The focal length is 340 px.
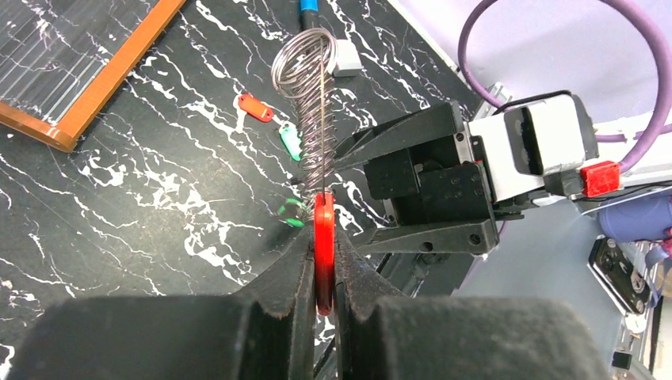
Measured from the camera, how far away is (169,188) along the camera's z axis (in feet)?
1.28

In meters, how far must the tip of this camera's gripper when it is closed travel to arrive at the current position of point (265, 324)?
0.11

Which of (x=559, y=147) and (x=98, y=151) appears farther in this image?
(x=98, y=151)

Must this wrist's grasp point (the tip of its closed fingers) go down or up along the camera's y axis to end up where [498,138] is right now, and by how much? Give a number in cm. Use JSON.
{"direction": "up", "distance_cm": 5.3}

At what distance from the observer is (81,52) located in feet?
1.26

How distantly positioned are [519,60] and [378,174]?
511 millimetres

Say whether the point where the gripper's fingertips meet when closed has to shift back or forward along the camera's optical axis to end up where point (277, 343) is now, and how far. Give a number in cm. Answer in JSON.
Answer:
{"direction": "back", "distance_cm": 10.1}

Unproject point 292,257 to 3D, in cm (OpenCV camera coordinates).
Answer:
(-1.1, 2.0, 10.4)

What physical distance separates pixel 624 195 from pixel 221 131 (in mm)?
766

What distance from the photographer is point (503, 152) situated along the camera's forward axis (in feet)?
0.71

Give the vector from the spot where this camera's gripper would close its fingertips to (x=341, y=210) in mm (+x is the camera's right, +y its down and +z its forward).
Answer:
(18, 7, 327)

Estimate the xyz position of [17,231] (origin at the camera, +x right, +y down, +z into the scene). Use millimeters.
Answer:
(-301, 37, 326)

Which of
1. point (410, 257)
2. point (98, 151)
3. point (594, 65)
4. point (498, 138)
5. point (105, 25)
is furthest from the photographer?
point (594, 65)

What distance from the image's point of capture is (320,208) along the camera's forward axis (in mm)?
107

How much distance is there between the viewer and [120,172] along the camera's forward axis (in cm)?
37.3

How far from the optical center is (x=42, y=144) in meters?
0.35

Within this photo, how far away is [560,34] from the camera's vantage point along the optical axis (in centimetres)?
55.1

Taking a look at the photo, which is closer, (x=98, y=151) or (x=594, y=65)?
(x=98, y=151)

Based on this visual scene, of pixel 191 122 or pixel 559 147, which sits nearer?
pixel 559 147

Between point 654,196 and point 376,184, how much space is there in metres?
0.68

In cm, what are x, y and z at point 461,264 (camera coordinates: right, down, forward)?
(20.9, 11.2, 54.3)

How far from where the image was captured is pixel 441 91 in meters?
0.61

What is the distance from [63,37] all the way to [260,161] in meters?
0.26

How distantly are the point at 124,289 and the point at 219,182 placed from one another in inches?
5.98

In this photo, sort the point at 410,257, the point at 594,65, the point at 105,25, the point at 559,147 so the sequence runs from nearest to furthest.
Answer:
the point at 559,147, the point at 105,25, the point at 410,257, the point at 594,65

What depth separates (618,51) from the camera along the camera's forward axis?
0.53 meters

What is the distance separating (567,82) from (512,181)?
52.8 cm
